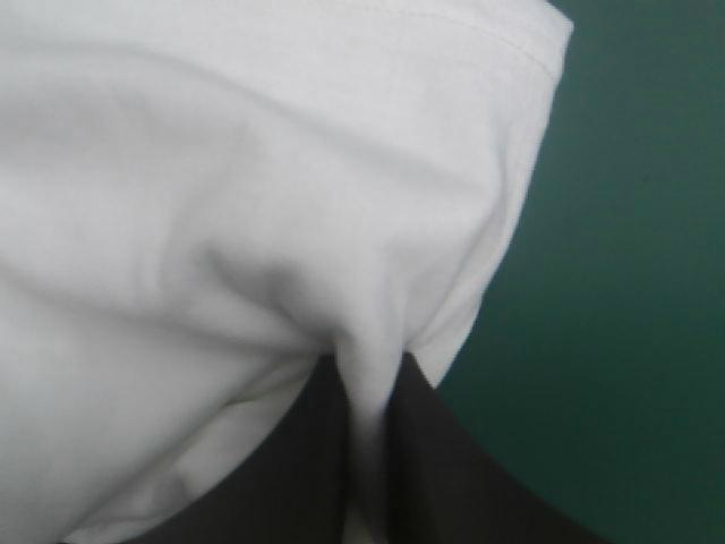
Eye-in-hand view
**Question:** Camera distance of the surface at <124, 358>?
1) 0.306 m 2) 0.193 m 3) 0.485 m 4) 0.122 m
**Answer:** 4

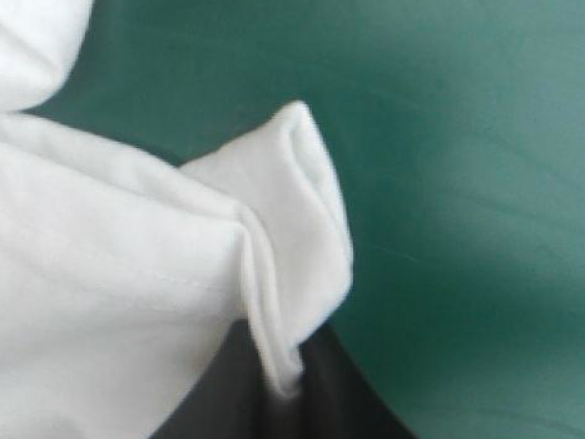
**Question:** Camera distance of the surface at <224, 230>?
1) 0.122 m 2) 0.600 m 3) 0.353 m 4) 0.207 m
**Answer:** 1

